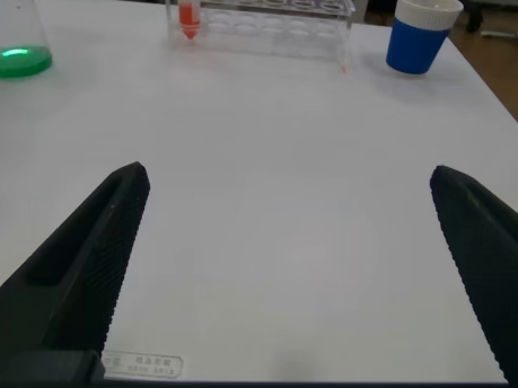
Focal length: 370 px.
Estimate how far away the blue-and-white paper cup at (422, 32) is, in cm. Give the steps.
Physical size ≈ 6.4 cm
Edge pixels: (393, 27), (445, 37)
Apparent size = √((445 - 393)² + (37 - 27)²) = 53 px
Distance from the camera = focal length · physical size / apparent size = 370 · 6.4 / 53 = 44.7 cm
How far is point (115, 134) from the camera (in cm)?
36.1
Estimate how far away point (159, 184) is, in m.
0.317
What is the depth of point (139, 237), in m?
0.275
